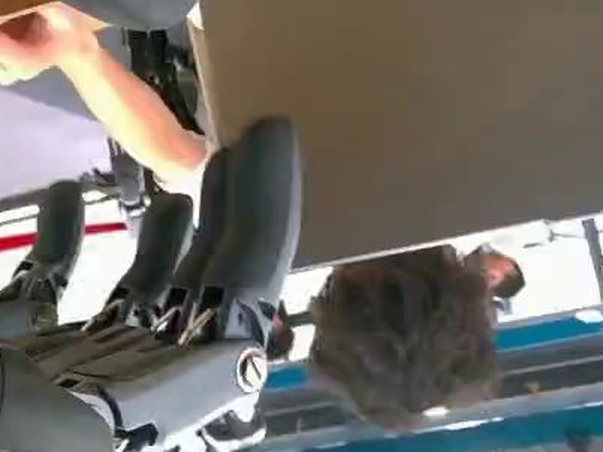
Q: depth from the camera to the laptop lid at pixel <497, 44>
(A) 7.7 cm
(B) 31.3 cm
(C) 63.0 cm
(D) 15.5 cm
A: B
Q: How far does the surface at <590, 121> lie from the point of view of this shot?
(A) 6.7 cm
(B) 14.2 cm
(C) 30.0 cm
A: C
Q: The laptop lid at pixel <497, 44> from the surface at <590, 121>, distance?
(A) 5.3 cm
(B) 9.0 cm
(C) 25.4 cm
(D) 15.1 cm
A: A
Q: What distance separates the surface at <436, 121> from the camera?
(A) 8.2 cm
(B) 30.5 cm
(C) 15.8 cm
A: B
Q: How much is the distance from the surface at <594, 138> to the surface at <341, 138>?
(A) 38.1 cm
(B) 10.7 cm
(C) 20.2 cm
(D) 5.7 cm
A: B
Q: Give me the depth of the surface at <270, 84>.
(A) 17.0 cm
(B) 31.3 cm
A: B
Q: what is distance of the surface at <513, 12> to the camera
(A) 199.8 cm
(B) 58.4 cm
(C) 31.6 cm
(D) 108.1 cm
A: C
